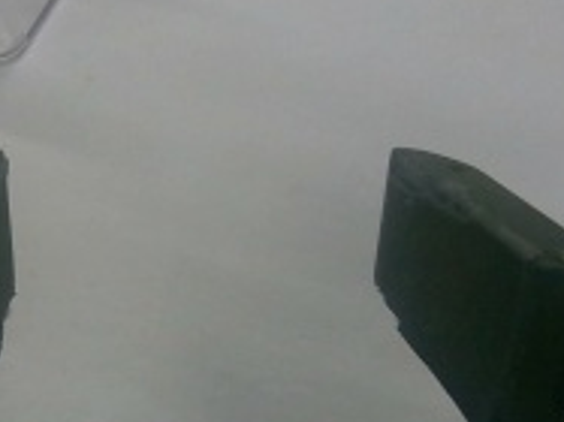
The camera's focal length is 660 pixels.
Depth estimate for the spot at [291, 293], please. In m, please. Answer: The z-distance from the camera to the spot at [291, 293] is 0.159 m.
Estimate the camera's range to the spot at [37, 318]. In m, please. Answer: The camera sees the spot at [37, 318] at a depth of 0.149 m.
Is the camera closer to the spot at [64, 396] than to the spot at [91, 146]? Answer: yes
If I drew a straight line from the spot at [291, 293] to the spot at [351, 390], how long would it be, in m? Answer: distance from the spot at [291, 293] to the spot at [351, 390] is roughly 0.025 m
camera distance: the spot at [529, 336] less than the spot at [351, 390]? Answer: yes
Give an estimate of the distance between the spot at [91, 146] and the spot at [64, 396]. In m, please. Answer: The estimated distance from the spot at [64, 396] to the spot at [91, 146] is 0.069 m.
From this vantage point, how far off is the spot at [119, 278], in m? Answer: The camera is separated from the spot at [119, 278] by 0.156 m.
